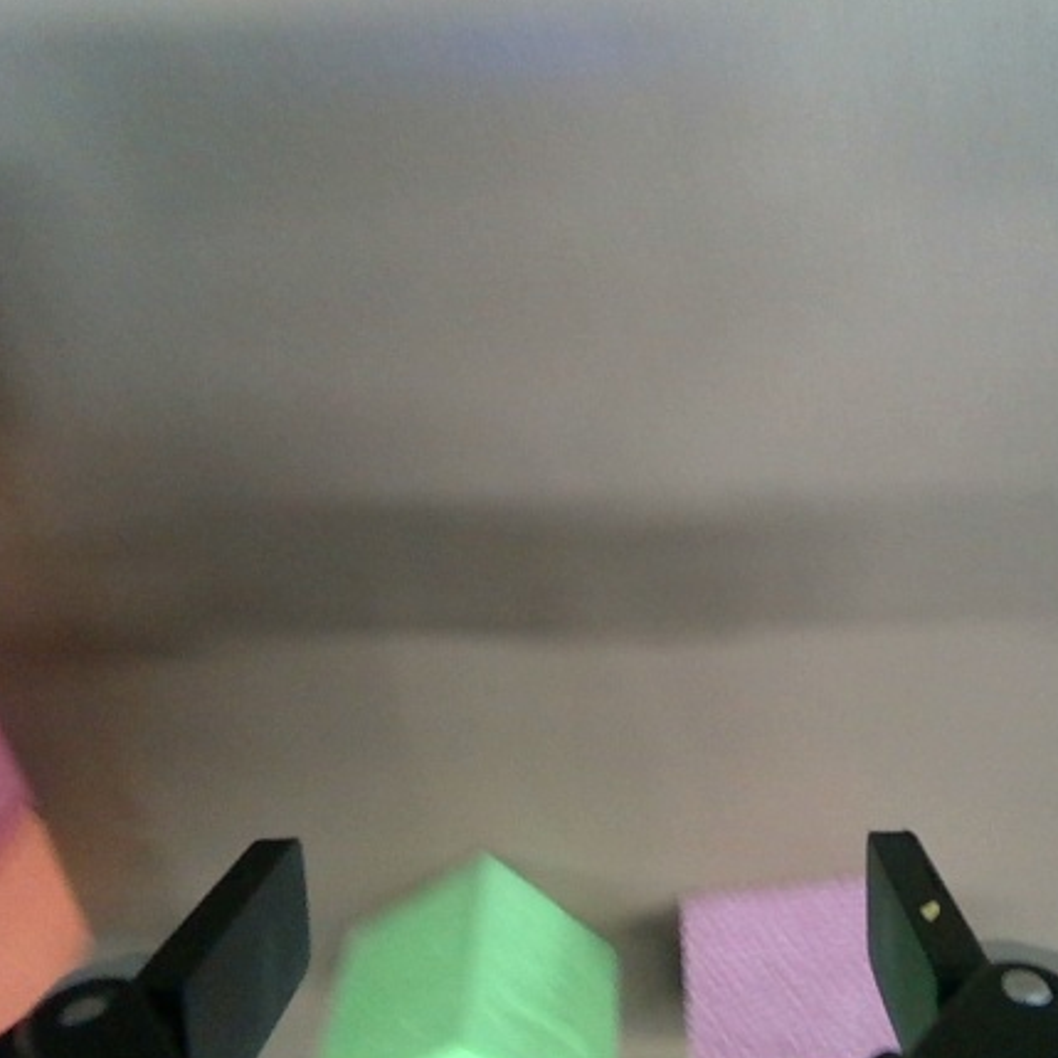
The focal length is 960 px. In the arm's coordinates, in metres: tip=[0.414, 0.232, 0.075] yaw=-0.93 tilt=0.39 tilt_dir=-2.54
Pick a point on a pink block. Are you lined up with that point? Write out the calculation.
Pink block: pixel (785, 1012)
Going straight down, the gripper lands at: (608, 582)
Error right in the image ≈ 0.046 m
Error up in the image ≈ -0.114 m
Image right, in the arm's axes = (cos(yaw), sin(yaw)) = (cos(-0.93), sin(-0.93)) = (0.598, -0.802)
Image up, in the arm's axes = (-sin(yaw), cos(yaw)) = (0.802, 0.598)
Move = error right * image right + error up * image up = 0.046 * (0.598, -0.802) + (-0.114) * (0.802, 0.598) = (-0.064, -0.105) m
Goal = tip + move = (0.414, 0.232) + (-0.064, -0.105) = (0.350, 0.127) m
Length of the move = sqrt((-0.064)^2 + (-0.105)^2) = 0.123 m
Lined up (within 0.02 m)? 0.123 >= 0.02, so no
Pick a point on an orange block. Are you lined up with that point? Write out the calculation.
Orange block: pixel (13, 938)
Going straight down, the gripper lands at: (608, 582)
Error right in the image ≈ -0.172 m
Error up in the image ≈ -0.108 m
Image right, in the arm's axes = (cos(yaw), sin(yaw)) = (cos(-0.93), sin(-0.93)) = (0.598, -0.802)
Image up, in the arm's axes = (-sin(yaw), cos(yaw)) = (0.802, 0.598)
Move = error right * image right + error up * image up = -0.172 * (0.598, -0.802) + (-0.108) * (0.802, 0.598) = (-0.189, 0.073) m
Goal = tip + move = (0.414, 0.232) + (-0.189, 0.073) = (0.225, 0.305) m
Length of the move = sqrt((-0.189)^2 + 0.073^2) = 0.203 m
Lined up (within 0.02 m)? 0.203 >= 0.02, so no
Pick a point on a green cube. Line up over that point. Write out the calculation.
Green cube: pixel (474, 987)
Going straight down, the gripper lands at: (608, 582)
Error right in the image ≈ -0.036 m
Error up in the image ≈ -0.100 m
Image right, in the arm's axes = (cos(yaw), sin(yaw)) = (cos(-0.93), sin(-0.93)) = (0.598, -0.802)
Image up, in the arm's axes = (-sin(yaw), cos(yaw)) = (0.802, 0.598)
Move = error right * image right + error up * image up = -0.036 * (0.598, -0.802) + (-0.100) * (0.802, 0.598) = (-0.102, -0.031) m
Goal = tip + move = (0.414, 0.232) + (-0.102, -0.031) = (0.312, 0.201) m
Length of the move = sqrt((-0.102)^2 + (-0.031)^2) = 0.107 m
Lined up before moving (within 0.02 m)? 0.107 >= 0.02, so no
